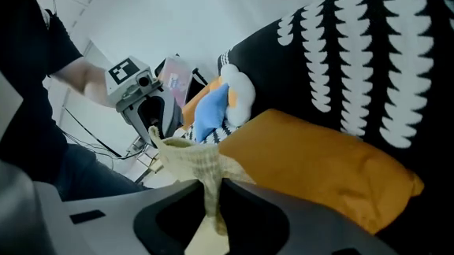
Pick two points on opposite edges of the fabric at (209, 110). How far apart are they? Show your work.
Real span ≈ 26.6 cm
Opposite edges: (205, 137), (214, 89)
Span in pixels = √((214 − 205)² + (137 − 89)²) = 49 px
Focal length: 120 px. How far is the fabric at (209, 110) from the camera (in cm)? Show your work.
Distance = focal length × real span / span in pixels = 120 × 26.6 / 49 = 65.1 cm
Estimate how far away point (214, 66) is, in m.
1.60
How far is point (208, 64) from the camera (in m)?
1.58
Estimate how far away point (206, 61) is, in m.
1.54
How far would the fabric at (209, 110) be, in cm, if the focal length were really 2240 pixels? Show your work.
Distance = focal length × real span / span in pixels = 2240 × 26.6 / 49 = 1216.0 cm
